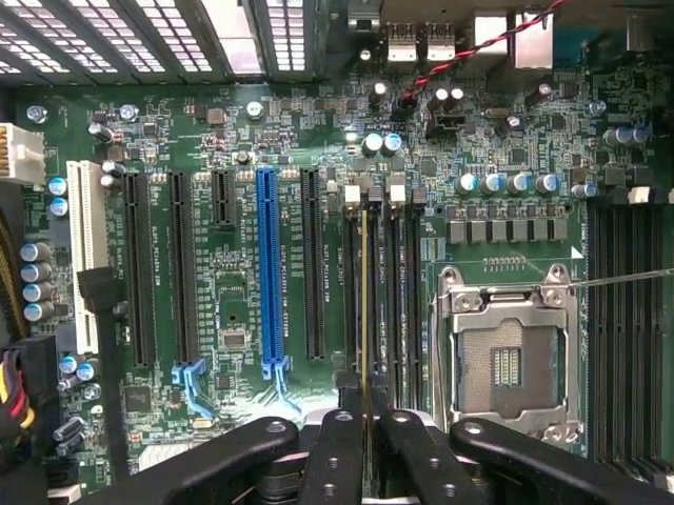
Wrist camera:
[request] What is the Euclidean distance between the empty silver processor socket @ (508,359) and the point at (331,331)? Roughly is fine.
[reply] 0.09 meters
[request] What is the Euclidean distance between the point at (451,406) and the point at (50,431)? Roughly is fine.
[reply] 0.19 meters
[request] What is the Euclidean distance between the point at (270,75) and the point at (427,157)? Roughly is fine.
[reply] 0.08 meters
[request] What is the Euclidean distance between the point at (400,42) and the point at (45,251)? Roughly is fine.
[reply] 0.19 meters
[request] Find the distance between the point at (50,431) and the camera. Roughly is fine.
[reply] 0.19 meters
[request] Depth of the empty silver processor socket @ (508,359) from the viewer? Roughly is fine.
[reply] 0.21 meters
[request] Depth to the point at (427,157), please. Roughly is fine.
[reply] 0.20 meters
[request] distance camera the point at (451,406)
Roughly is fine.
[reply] 0.21 meters
